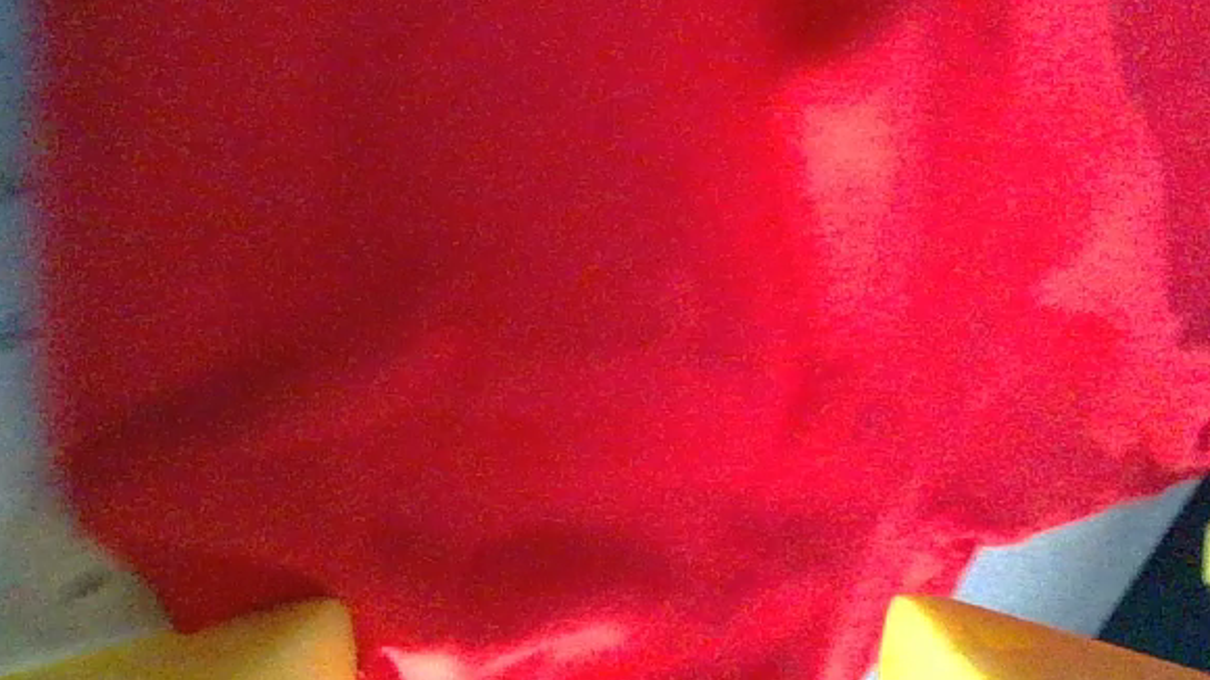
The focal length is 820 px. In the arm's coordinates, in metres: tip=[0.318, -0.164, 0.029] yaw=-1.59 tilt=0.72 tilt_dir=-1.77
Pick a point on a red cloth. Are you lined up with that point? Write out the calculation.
Red cloth: pixel (595, 253)
Going straight down, the gripper lands at: (519, 544)
Gap right in the image ≈ 0.014 m
Gap up in the image ≈ 0.037 m
Image right, in the arm's axes = (cos(yaw), sin(yaw)) = (cos(-1.59), sin(-1.59)) = (-0.019, -1.000)
Image up, in the arm's axes = (-sin(yaw), cos(yaw)) = (1.000, -0.019)
Move = gap right × image right + gap up × image up = 0.014 × (-0.019, -1.000) + 0.037 × (1.000, -0.019) = (0.037, -0.015) m
Goal = tip + move = (0.318, -0.164) + (0.037, -0.015) = (0.355, -0.179) m
Length of the move = √(0.037² + (-0.015)²) = 0.040 m
Lined up (within 0.02 m)? 0.040 ≥ 0.02, so no
